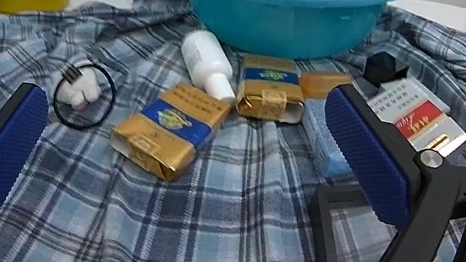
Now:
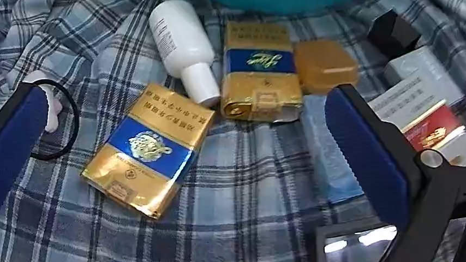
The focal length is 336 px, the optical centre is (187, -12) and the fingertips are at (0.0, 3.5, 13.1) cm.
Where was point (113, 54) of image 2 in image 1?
[150, 65]
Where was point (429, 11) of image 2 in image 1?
[416, 53]
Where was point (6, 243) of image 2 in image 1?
[21, 185]
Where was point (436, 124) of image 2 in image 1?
[420, 114]
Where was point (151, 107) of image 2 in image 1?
[178, 95]
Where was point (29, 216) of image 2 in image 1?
[52, 163]
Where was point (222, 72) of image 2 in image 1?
[238, 87]
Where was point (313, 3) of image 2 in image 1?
[316, 49]
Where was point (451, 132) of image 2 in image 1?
[435, 118]
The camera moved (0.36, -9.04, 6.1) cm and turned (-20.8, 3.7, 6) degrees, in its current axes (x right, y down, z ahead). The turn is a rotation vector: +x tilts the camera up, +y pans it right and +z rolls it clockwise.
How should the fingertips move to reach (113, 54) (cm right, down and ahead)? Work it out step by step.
In image 1: (150, 65)
Lens distortion: small
With the camera's turn undone = (150, 65) rotated by (20.8, -3.7, -6) degrees = (130, -54)
Shift in y = -54 - 54 = -108 px
Pixels from centre = -54 - (-12) = -42 px
Depth = (focal length * move down - pixels from centre * move ahead) / shift = (336 * (-9.04) - (-42) * 6.1) / (-108) = (-3037.44 - (-256.2)) / (-108) = -2781.24 / (-108) = 25.8 cm
Right of the camera: about -5.8 cm
Down from the camera: about 5.2 cm
Offset = (right, down, depth) - fingertips = (-5.8, 5.2, 25.8) - (0.0, 3.5, 13.1) = (-5.8, 1.7, 12.7) cm
Between the fingers? no
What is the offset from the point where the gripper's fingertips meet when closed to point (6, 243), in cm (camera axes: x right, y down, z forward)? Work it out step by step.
In image 1: (21, 185)
Lens distortion: too large to triangulate
Depth by eye: about 14.5 cm
Right of the camera: about -11.6 cm
Down from the camera: about 16.4 cm
Offset = (right, down, depth) - fingertips = (-11.6, 16.4, 14.5) - (0.0, 3.5, 13.1) = (-11.6, 12.9, 1.4) cm
Between the fingers? no
